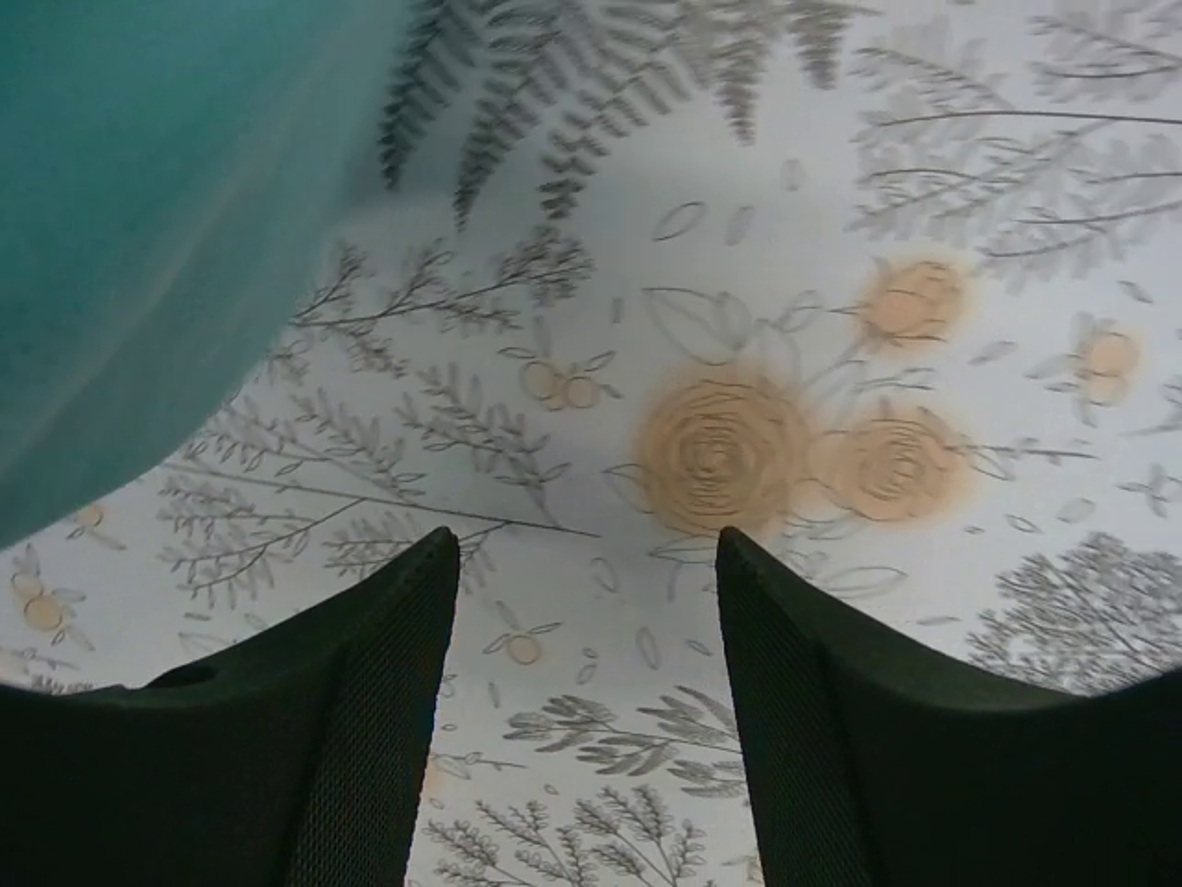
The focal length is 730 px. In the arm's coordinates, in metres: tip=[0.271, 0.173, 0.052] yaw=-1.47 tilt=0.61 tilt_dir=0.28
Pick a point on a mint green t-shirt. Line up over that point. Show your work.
Mint green t-shirt: at (181, 137)
Where the gripper would land: (606, 487)
Error right in the picture ≈ -0.101 m
Error up in the picture ≈ 0.086 m
Picture right, in the arm's axes = (cos(yaw), sin(yaw)) = (cos(-1.47), sin(-1.47)) = (0.101, -0.995)
Picture up, in the arm's axes = (-sin(yaw), cos(yaw)) = (0.995, 0.101)
Move = error right × picture right + error up × picture up = -0.101 × (0.101, -0.995) + 0.086 × (0.995, 0.101) = (0.075, 0.109) m
New position = tip + move = (0.271, 0.173) + (0.075, 0.109) = (0.346, 0.282) m
Distance to move = √(0.075² + 0.109²) = 0.132 m
Lined up to begin with (within 0.02 m)? 0.132 ≥ 0.02, so no
